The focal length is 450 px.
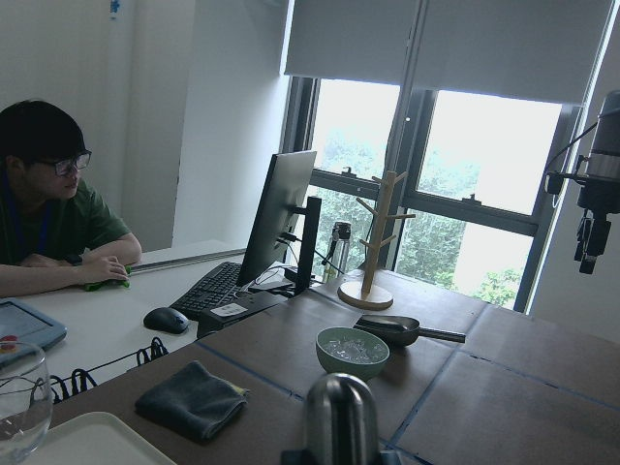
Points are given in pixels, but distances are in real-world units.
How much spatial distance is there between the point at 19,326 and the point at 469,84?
2.289 m

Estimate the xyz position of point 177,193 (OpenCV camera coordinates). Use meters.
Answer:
(-0.708, -0.224, 2.405)

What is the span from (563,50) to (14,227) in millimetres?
2396

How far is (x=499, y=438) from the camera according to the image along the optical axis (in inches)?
27.71

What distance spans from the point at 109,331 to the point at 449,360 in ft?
2.475

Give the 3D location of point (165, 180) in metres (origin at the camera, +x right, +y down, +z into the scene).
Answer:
(-0.782, -0.294, 2.427)

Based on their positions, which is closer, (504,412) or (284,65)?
(504,412)

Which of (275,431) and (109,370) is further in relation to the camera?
(109,370)

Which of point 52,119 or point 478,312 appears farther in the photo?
point 478,312

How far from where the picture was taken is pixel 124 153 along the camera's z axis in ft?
8.318

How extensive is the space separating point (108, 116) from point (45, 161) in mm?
1507

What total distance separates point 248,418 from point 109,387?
21.6 centimetres

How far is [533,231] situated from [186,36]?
215.6 centimetres

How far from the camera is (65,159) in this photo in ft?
3.620

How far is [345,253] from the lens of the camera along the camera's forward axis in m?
1.458

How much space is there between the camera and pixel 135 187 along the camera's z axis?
2542 millimetres

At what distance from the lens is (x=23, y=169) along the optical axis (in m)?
1.089

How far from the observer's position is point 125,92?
96.20 inches

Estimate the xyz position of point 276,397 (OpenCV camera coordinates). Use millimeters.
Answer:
(-54, 259, 717)

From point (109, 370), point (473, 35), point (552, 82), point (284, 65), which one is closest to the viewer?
point (109, 370)

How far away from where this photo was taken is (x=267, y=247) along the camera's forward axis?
1156mm

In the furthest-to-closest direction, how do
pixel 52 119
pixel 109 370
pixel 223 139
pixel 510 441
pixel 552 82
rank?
pixel 223 139
pixel 552 82
pixel 52 119
pixel 109 370
pixel 510 441

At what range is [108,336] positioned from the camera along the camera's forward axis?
1.008 meters
